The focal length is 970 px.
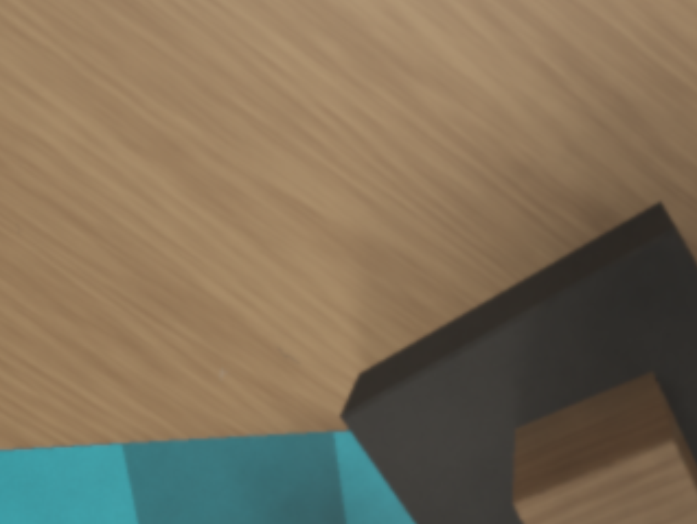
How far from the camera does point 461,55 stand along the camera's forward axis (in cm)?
17.5

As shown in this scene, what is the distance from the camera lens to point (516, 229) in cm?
18.1

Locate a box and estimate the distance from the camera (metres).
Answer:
(557, 362), 0.164 metres

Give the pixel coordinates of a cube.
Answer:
(619, 507)

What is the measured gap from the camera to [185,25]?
18.2cm

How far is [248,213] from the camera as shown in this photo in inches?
7.49

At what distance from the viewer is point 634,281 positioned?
0.517ft

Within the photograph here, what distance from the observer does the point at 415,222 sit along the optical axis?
185 mm

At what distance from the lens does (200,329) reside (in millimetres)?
199
